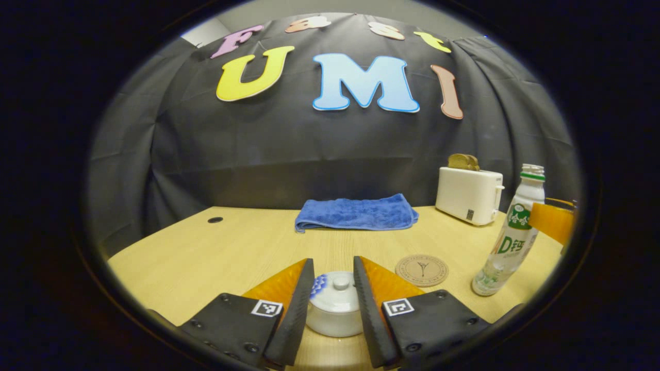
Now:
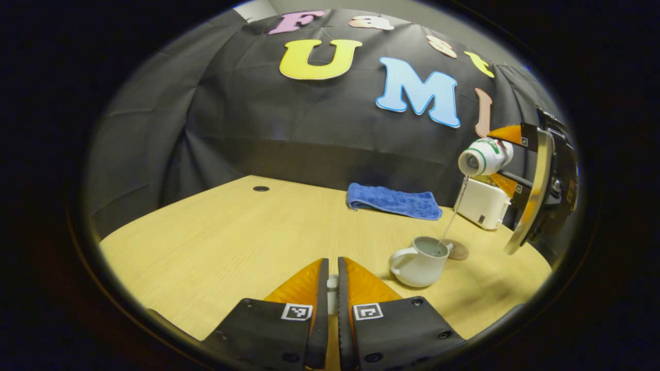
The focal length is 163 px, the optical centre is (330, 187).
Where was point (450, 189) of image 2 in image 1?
[428, 184]
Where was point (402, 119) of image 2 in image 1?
[347, 117]
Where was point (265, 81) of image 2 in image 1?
[206, 109]
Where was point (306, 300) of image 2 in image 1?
on the gripper
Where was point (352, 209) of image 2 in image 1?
[299, 231]
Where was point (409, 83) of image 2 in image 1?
[348, 75]
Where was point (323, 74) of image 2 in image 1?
[255, 89]
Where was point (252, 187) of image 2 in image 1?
[208, 220]
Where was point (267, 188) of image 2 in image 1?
[221, 219]
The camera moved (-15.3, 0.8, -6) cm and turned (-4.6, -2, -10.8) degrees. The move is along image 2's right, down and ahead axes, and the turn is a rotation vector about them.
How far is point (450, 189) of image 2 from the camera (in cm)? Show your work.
Match in image 1: (428, 184)
Lens distortion: too large to triangulate
Depth ≈ 58.5 cm
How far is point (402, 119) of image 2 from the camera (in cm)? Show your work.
Match in image 1: (347, 117)
Lens distortion: too large to triangulate
Depth ≈ 54.0 cm
